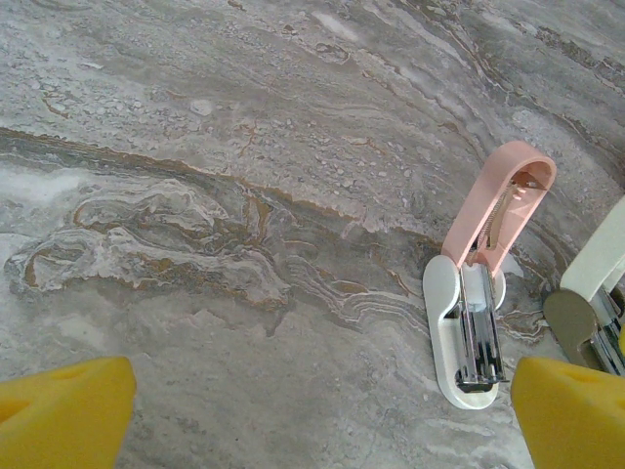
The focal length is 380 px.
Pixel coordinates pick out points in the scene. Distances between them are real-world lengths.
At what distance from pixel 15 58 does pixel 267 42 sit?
0.123m

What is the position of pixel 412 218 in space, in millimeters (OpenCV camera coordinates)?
(50, -9, 202)

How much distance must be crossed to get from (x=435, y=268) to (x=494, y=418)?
7.2cm

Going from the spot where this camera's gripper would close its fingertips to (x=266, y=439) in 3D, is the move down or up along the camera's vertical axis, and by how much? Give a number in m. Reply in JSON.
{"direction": "down", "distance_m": 0.040}

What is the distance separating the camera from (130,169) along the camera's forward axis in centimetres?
16.7

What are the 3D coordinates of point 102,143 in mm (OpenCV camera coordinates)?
(-95, -41, 168)

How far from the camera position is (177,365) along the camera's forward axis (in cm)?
14.2

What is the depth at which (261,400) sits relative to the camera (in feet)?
0.477

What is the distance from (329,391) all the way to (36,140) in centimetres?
16.1

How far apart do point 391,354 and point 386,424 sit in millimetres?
28

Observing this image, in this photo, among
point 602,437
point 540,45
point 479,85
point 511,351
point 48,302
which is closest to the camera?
point 602,437

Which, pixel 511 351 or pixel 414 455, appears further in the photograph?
pixel 511 351

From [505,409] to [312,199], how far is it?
0.433 feet

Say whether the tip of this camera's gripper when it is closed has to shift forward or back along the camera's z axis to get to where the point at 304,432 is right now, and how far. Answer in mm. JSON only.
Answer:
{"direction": "forward", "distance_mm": 52}

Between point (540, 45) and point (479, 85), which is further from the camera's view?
point (540, 45)

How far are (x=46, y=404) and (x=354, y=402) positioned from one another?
0.378ft

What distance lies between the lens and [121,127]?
0.174m

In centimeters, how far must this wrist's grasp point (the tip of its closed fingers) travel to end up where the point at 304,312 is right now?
7.2

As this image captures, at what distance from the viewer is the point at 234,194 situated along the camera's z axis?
177mm

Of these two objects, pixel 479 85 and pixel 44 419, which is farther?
pixel 479 85

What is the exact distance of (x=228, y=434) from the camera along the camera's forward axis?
137 mm

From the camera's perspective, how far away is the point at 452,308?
0.547 ft

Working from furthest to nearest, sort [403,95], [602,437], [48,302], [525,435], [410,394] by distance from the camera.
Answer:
[403,95], [410,394], [48,302], [525,435], [602,437]

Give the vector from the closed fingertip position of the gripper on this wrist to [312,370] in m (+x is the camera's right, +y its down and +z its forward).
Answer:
(-0.003, 0.020, 0.063)

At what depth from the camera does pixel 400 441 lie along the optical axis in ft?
0.507

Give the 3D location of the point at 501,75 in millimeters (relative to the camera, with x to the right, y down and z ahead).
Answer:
(136, -118, 281)

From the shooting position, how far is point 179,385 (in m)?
0.139
